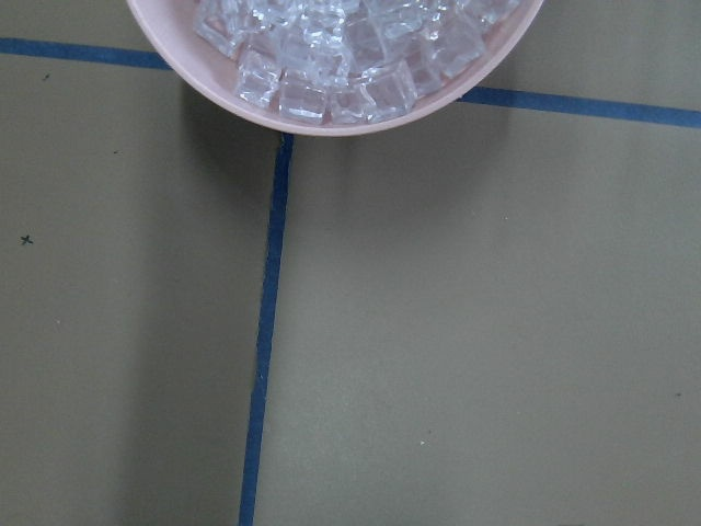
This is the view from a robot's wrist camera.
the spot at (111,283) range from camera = 0.340 m
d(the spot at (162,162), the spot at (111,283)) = 0.088 m
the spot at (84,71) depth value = 0.328 m
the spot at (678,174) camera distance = 0.317 m
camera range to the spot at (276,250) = 0.333 m
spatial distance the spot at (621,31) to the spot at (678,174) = 0.096 m
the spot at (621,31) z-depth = 0.311 m
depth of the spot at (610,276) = 0.325 m
